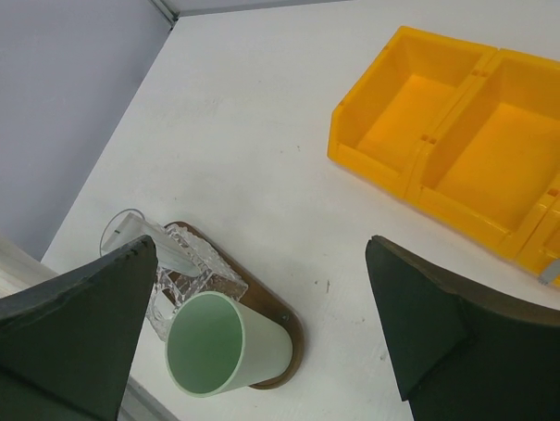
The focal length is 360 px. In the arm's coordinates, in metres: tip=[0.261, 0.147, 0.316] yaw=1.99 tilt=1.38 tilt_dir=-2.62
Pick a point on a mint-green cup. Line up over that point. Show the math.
Mint-green cup: pixel (223, 347)
Going straight down, the gripper lands at: (394, 330)
Error right in the image ≈ -0.170 m
Error up in the image ≈ -0.015 m
Image right, in the arm's axes = (cos(yaw), sin(yaw)) = (cos(1.99), sin(1.99)) = (-0.407, 0.913)
Image up, in the arm's axes = (-sin(yaw), cos(yaw)) = (-0.913, -0.407)
Move = error right × image right + error up × image up = -0.170 × (-0.407, 0.913) + (-0.015) × (-0.913, -0.407) = (0.083, -0.149) m
Target = tip + move = (0.261, 0.147) + (0.083, -0.149) = (0.344, -0.002) m
Length of the move = √(0.083² + (-0.149)²) = 0.171 m
Lined up already (within 0.02 m)? 0.171 ≥ 0.02, so no
